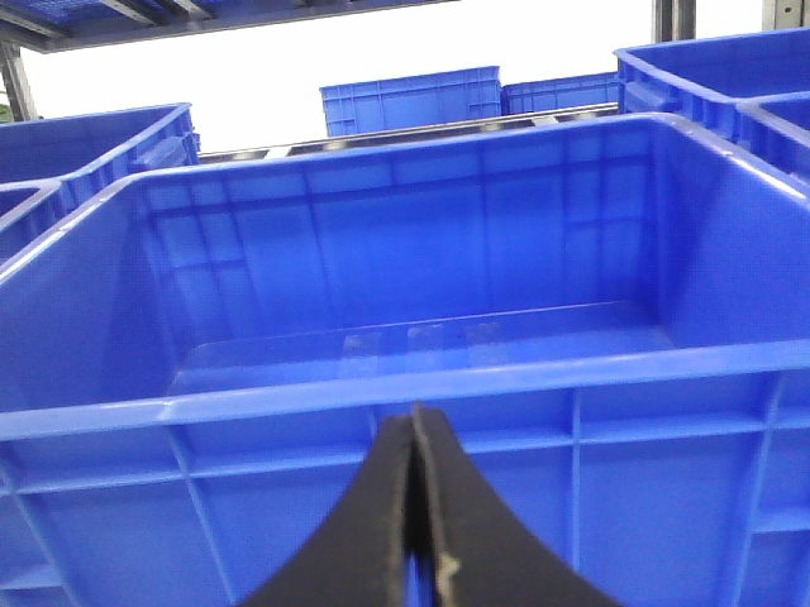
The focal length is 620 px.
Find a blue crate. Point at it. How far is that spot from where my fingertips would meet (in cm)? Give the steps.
Where the fingertips would meet: pixel (417, 459), depth: about 11.7 cm
Blue crate: pixel (443, 98), depth: about 151.4 cm
Ahead = object depth - fingertip depth = 151.4 - 11.7 = 139.7 cm
Right of the fingertips: about 10.0 cm
Down from the fingertips: about -49.5 cm
Total distance = sqrt(ahead^2 + right^2 + down^2) = sqrt(139.7^2 + 10.0^2 + (-49.5)^2) = 148.5 cm
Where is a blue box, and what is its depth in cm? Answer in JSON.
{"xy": [591, 89], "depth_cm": 185.5}
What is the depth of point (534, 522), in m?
0.240
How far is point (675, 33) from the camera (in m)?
1.876
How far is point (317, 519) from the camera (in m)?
0.238
